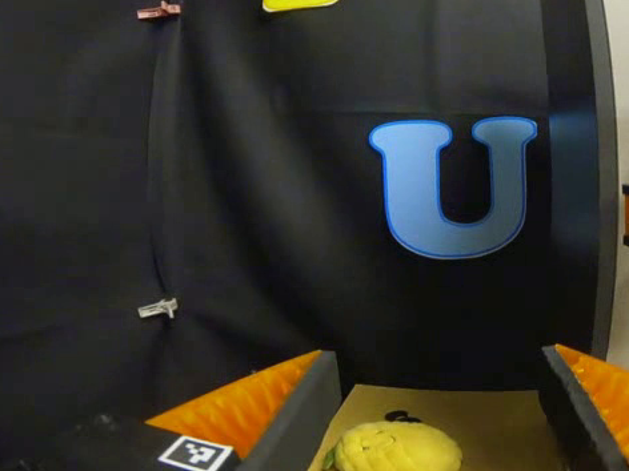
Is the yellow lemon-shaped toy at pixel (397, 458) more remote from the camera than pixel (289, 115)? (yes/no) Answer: No.
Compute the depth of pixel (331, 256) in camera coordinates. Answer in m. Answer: 0.851 meters.
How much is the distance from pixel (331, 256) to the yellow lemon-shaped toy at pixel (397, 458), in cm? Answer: 45.8 centimeters.
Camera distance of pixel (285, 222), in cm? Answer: 86.3 centimeters.
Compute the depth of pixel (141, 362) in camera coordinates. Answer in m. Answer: 0.838 meters.
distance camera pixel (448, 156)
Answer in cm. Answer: 73.0 centimeters.
